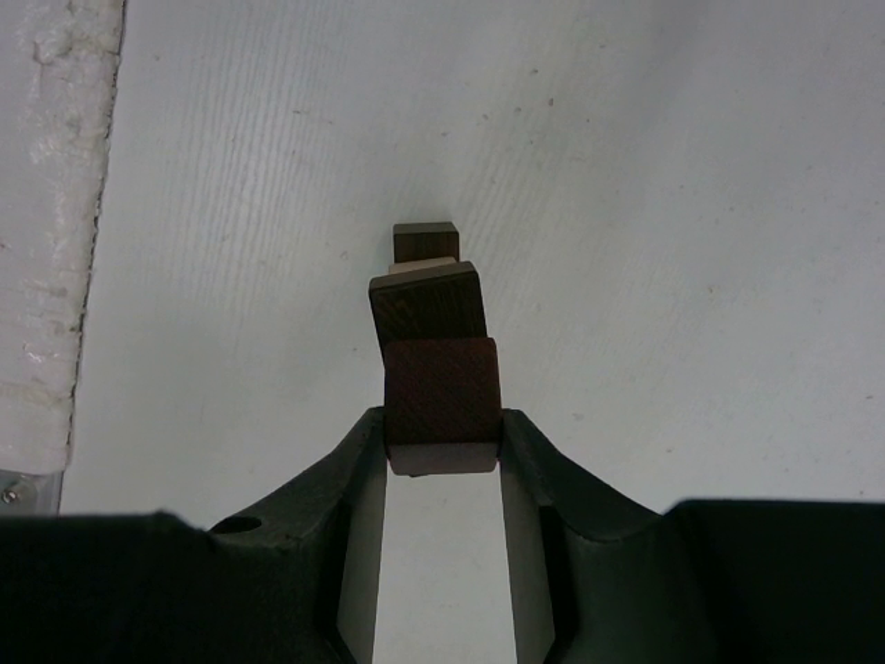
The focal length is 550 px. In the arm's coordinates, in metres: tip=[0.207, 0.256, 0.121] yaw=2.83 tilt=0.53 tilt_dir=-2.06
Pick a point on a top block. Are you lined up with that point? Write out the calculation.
Top block: at (440, 388)
Going straight down, the gripper lands at: (448, 406)
Error right in the image ≈ -0.003 m
Error up in the image ≈ 0.009 m
Image right, in the arm's axes = (cos(yaw), sin(yaw)) = (cos(2.83), sin(2.83)) = (-0.952, 0.307)
Image up, in the arm's axes = (-sin(yaw), cos(yaw)) = (-0.307, -0.952)
Move = error right × image right + error up × image up = -0.003 × (-0.952, 0.307) + 0.009 × (-0.307, -0.952) = (0.000, -0.009) m
Goal = tip + move = (0.207, 0.256) + (0.000, -0.009) = (0.207, 0.247) m
Distance to move = √(0.000² + (-0.009)²) = 0.009 m
Lined up (within 0.02 m)? 0.009 < 0.02, so yes
